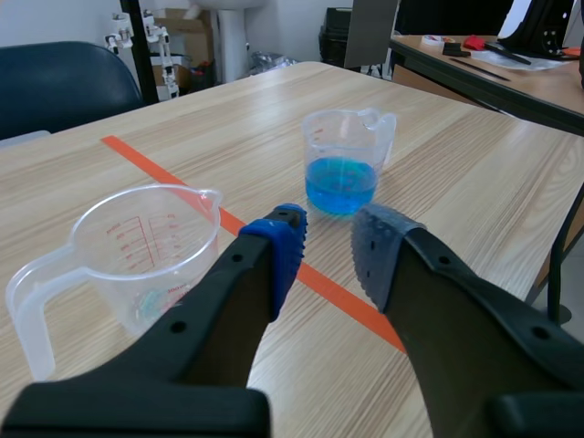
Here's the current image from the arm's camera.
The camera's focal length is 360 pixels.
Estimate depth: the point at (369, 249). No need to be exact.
137mm
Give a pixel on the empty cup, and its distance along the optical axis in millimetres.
(137, 255), 273mm
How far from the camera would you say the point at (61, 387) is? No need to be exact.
55mm
